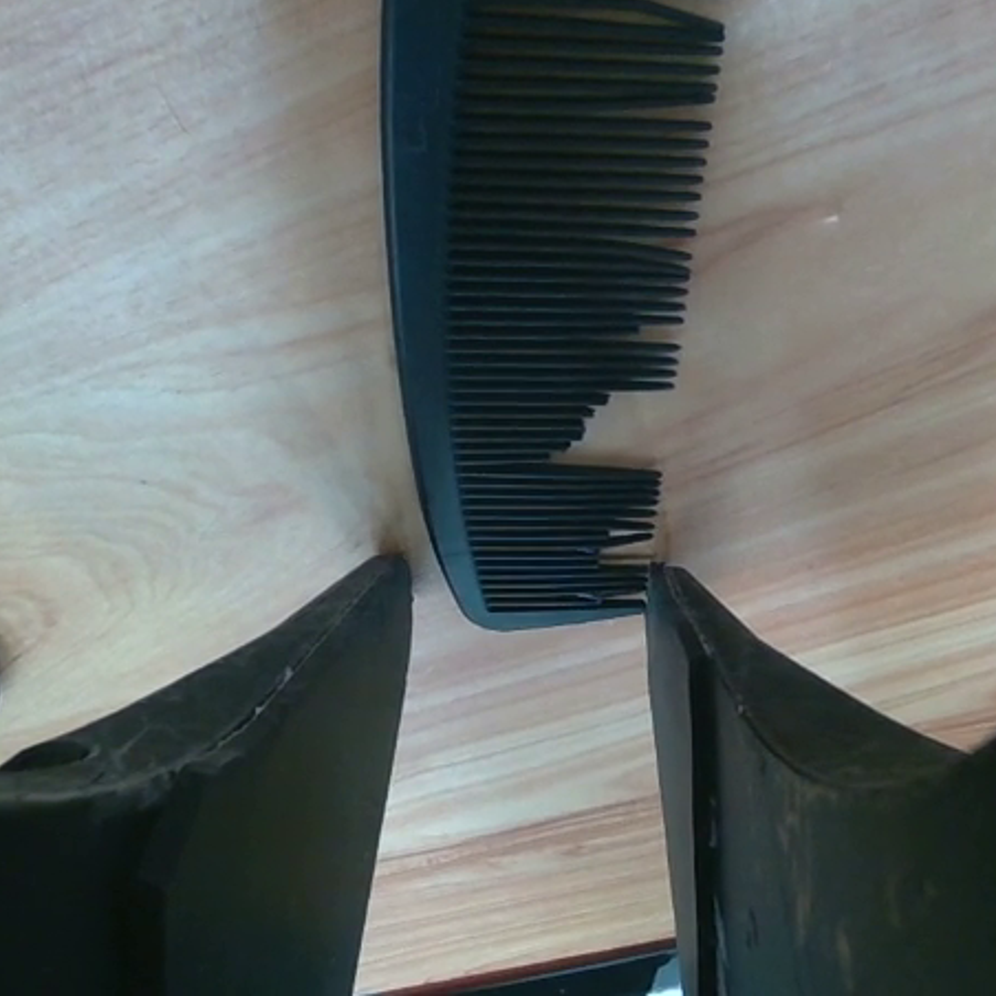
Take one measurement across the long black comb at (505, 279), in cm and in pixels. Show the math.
True size ~ 3.5 cm
Endpoints: (392, 275), (684, 286)
Apparent size = sqrt((684 - 392)**2 + (286 - 275)**2) = 292 px
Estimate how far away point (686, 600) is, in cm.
12.1
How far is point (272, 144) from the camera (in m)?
0.104
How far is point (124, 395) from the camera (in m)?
0.126
